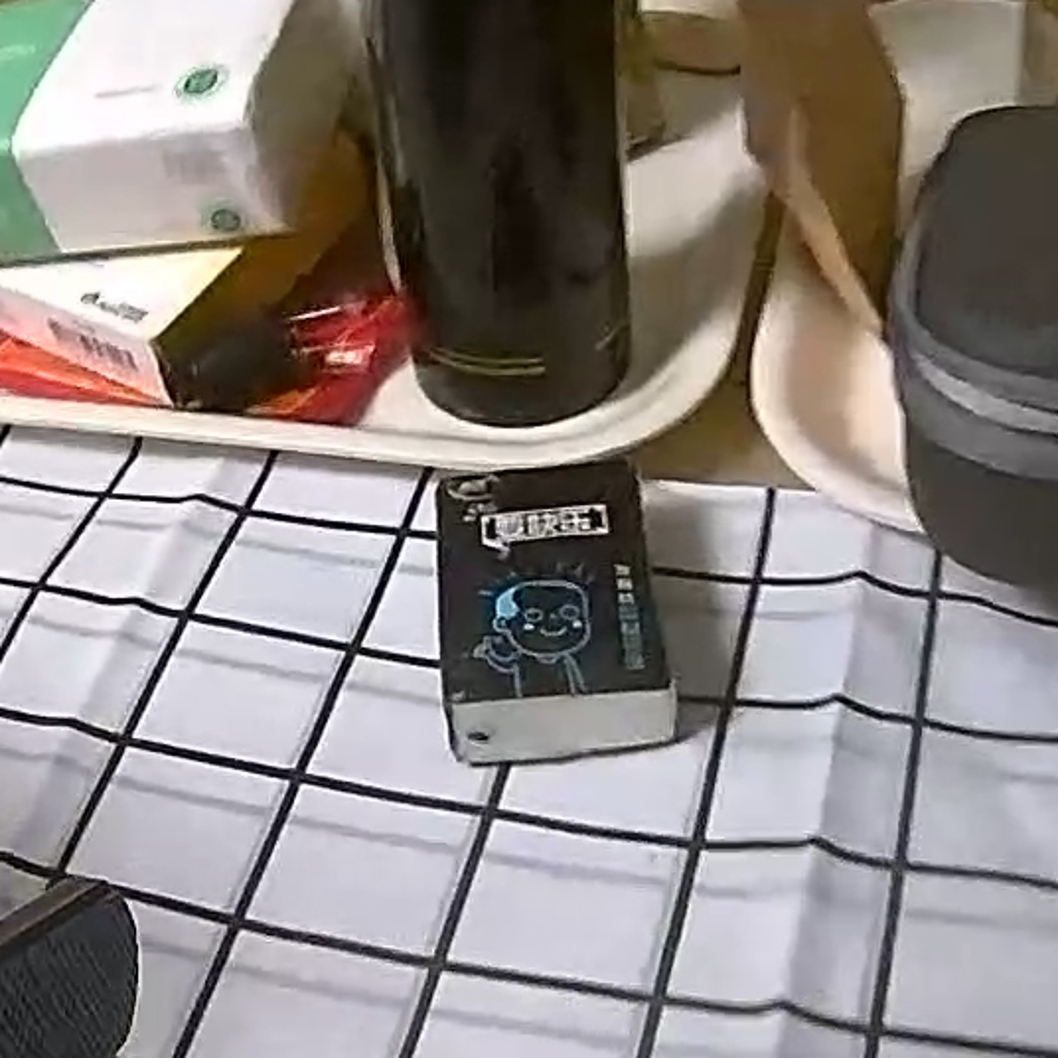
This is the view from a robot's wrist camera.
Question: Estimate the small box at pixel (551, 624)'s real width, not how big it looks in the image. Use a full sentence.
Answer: The small box at pixel (551, 624) is approximately 0.050 meters in width.

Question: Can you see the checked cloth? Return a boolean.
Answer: True

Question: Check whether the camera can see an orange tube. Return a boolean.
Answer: False

